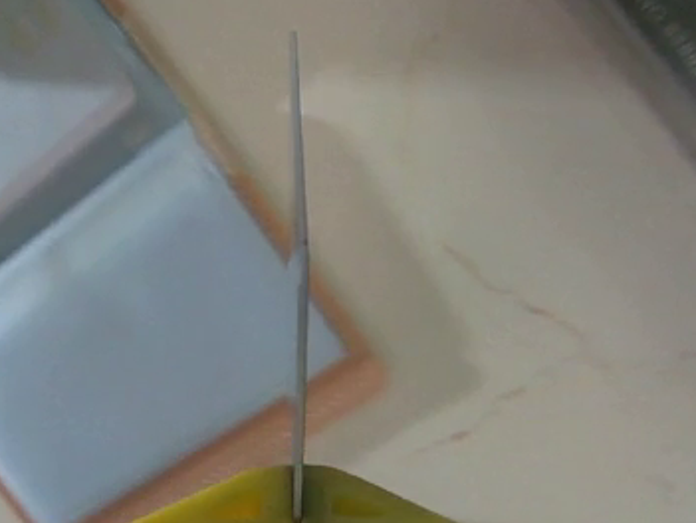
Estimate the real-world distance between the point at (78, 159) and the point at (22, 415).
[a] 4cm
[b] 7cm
b

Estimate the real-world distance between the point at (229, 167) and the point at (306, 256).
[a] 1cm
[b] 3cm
b

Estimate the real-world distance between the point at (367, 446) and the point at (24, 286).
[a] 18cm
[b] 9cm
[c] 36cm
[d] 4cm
b

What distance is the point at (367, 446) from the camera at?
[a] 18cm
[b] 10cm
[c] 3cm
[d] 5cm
a

